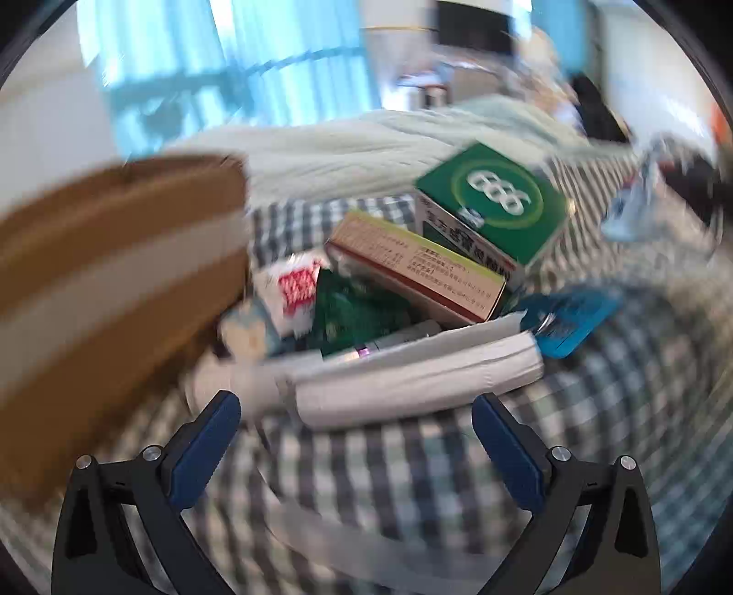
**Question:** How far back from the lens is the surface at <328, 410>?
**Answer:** That's 0.130 metres.

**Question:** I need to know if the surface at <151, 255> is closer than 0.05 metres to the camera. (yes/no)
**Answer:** no

